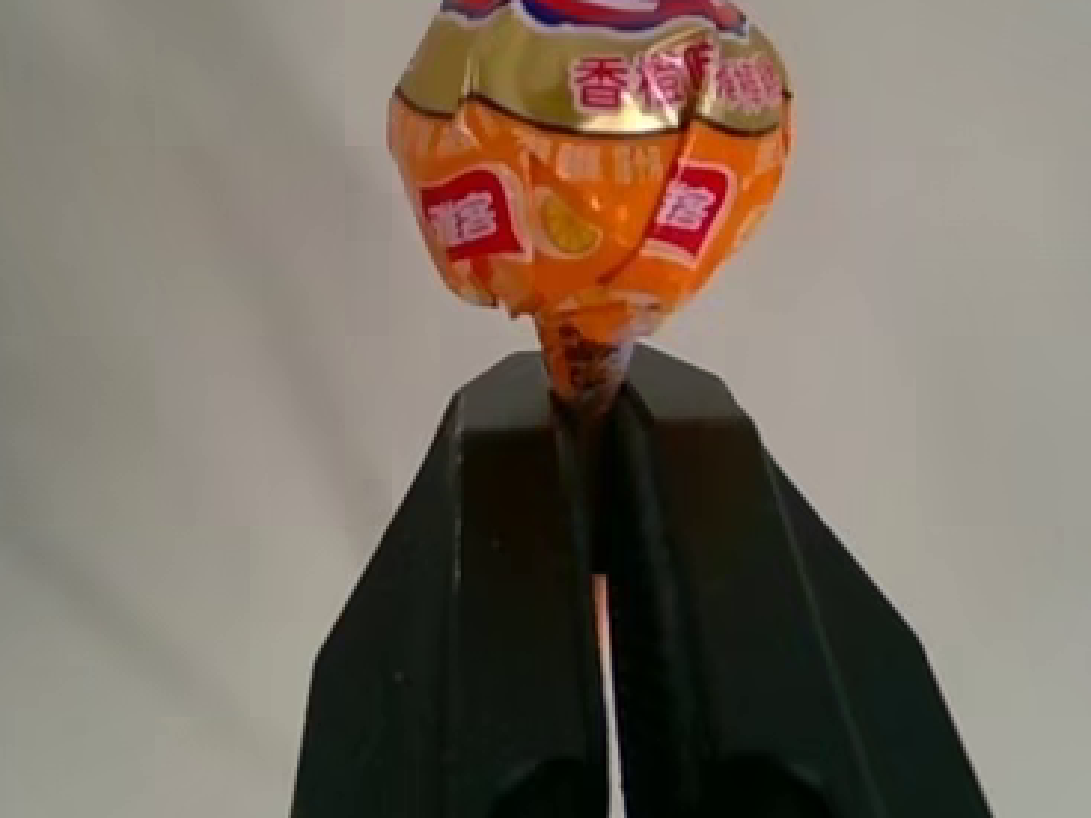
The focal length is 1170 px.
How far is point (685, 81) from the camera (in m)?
0.08
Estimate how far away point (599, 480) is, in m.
0.09
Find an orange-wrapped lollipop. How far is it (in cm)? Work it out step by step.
Location: (590, 162)
Edge pixels: (439, 9), (724, 265)
Span in pixels = √((724 − 439)² + (265 − 9)²) = 383 px
Actual span ≈ 2.8 cm
Depth = focal length × actual span / span in pixels = 1170 × 2.8 / 383 = 8.6 cm
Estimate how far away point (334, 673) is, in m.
0.07
